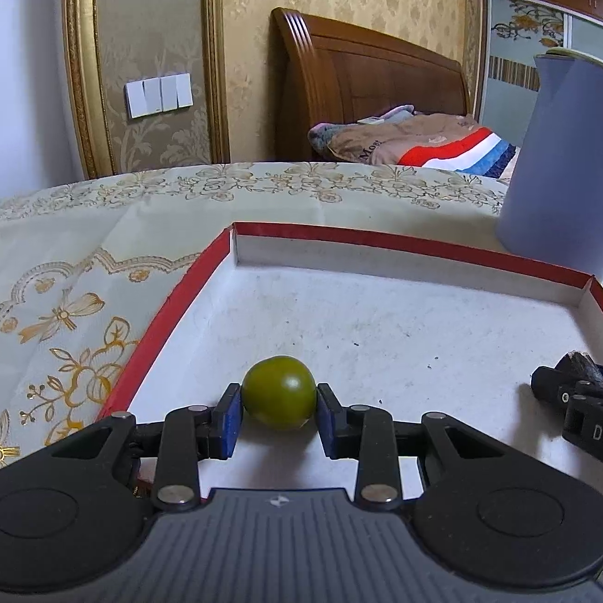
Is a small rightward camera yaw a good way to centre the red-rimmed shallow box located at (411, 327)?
Yes.
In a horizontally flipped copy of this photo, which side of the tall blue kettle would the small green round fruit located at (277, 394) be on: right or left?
Right.
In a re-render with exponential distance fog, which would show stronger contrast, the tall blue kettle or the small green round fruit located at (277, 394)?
The small green round fruit.
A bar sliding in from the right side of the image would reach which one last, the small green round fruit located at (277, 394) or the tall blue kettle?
The small green round fruit.
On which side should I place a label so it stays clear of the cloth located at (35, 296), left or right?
Right.
